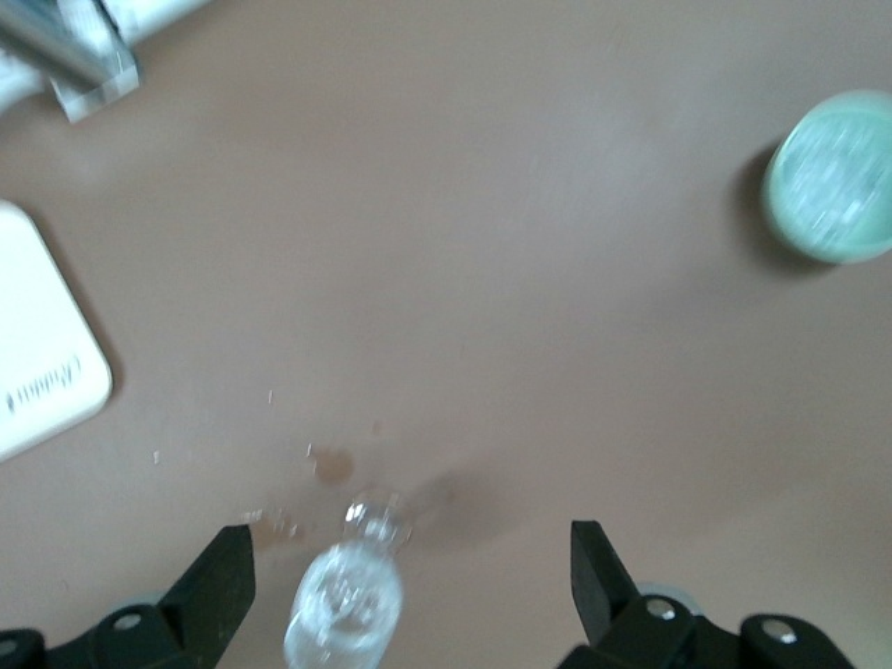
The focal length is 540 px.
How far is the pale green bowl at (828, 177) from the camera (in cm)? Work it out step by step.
True size ≈ 14.0 cm
Edge pixels: (827, 101), (827, 261)
Size in the image = 261 − 101 = 160 px
Depth = focal length × true size / size in the image = 540 × 14.0 / 160 = 47.2 cm
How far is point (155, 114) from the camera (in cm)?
52.4
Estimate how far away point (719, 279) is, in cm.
52.0
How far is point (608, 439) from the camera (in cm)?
53.1
